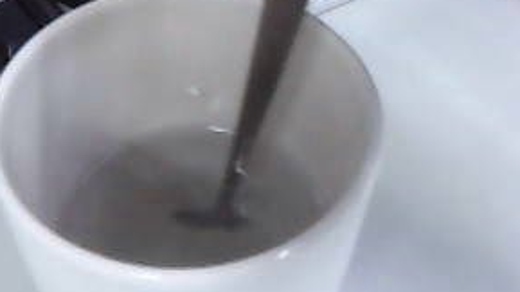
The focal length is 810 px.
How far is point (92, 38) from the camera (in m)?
0.191
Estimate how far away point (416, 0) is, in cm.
39.1
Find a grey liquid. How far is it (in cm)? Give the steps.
Location: (123, 213)
Edges: (60, 211), (309, 184)
Apparent span = √((309 − 60)² + (211 − 184)²) = 250 px
Real span ≈ 6.5 cm
Distance = focal length × real span ÷ apparent span = 810 × 6.5 ÷ 250 = 21.1 cm
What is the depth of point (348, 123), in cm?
18.7
